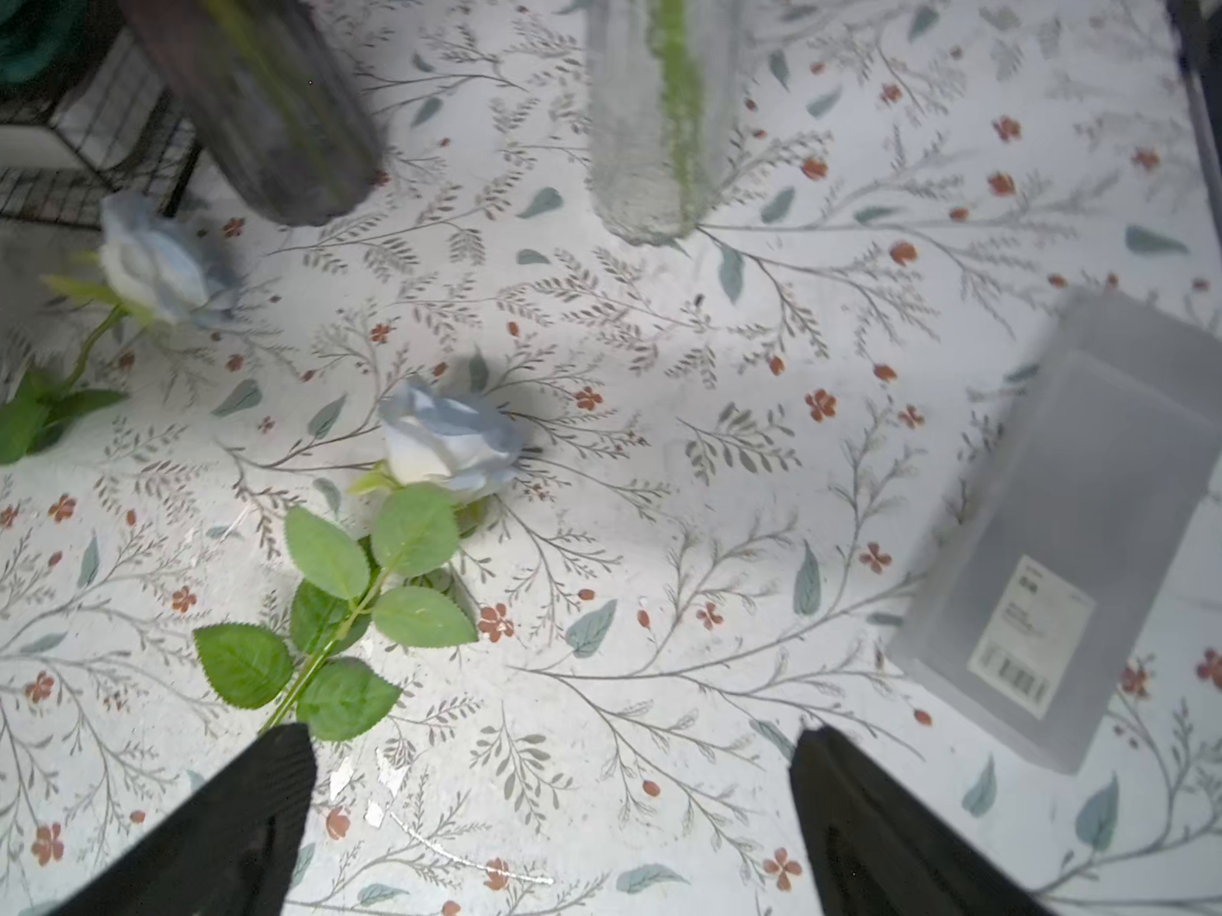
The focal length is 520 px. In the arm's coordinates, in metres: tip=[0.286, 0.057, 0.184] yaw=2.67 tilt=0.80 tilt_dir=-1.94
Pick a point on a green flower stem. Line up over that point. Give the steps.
Green flower stem: pixel (360, 609)
Where the gripper would land: (598, 686)
Offset right in the image ≈ -0.119 m
Offset up in the image ≈ 0.033 m
Image right, in the arm's axes = (cos(yaw), sin(yaw)) = (cos(2.67), sin(2.67)) = (-0.891, 0.454)
Image up, in the arm's axes = (-sin(yaw), cos(yaw)) = (-0.454, -0.891)
Move = offset right × image right + offset up × image up = -0.119 × (-0.891, 0.454) + 0.033 × (-0.454, -0.891) = (0.091, -0.083) m
New position = tip + move = (0.286, 0.057) + (0.091, -0.083) = (0.377, -0.026) m
Length of the move = √(0.091² + (-0.083)²) = 0.123 m
Lined up to begin with (within 0.02 m)? 0.123 ≥ 0.02, so no
